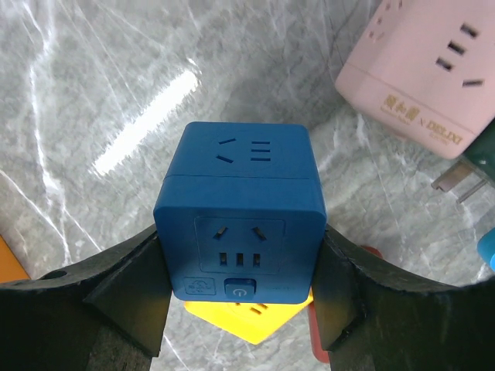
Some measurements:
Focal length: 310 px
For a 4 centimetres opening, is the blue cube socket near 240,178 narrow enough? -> no
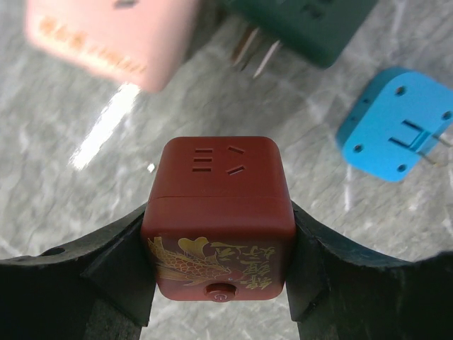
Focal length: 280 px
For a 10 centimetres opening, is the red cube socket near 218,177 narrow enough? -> yes
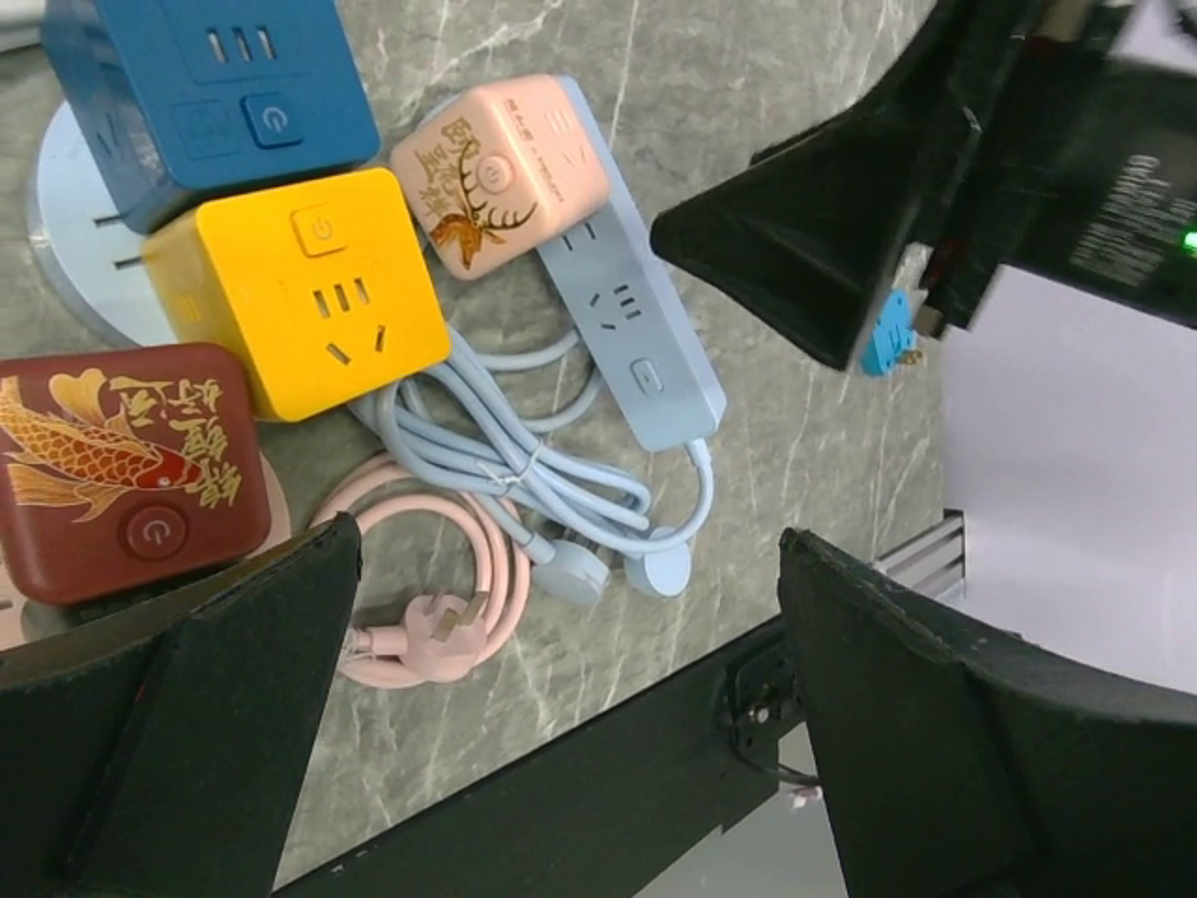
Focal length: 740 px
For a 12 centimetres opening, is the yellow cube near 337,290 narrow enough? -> yes
